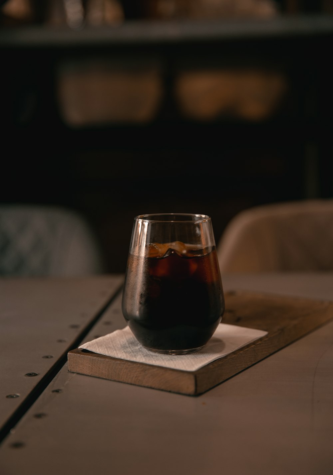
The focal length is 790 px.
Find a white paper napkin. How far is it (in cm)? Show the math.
Location: (176, 362)
Opposite edges: (80, 347), (266, 333)
Apparent size = sqrt((266 - 80)^2 + (347 - 333)^2) = 187 px
Actual size ≈ 16.0 cm
Depth = focal length * actual size / apparent size = 790 * 16.0 / 187 = 67.6 cm
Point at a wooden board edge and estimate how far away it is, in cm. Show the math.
Location: (129, 375)
Opposite edges: (67, 358), (195, 385)
Apparent size = sqrt((195 - 67)^2 + (385 - 358)^2) = 131 px
Actual size ≈ 10.6 cm
Depth = focal length * actual size / apparent size = 790 * 10.6 / 131 = 63.9 cm
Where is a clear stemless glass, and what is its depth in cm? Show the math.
Location: (173, 282)
Opposite edges: (172, 213), (174, 354)
Apparent size = sqrt((174 - 172)^2 + (354 - 213)^2) = 141 px
Actual size ≈ 11.8 cm
Depth = focal length * actual size / apparent size = 790 * 11.8 / 141 = 66.1 cm
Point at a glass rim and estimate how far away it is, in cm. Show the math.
Location: (185, 215)
Opposite edges: (134, 218), (210, 218)
Apparent size = 210 - 134 = 76 px
Actual size ≈ 6.8 cm
Depth = focal length * actual size / apparent size = 790 * 6.8 / 76 = 70.7 cm
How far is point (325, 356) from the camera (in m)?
0.708
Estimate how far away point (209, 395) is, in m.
0.621
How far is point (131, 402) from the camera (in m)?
0.613
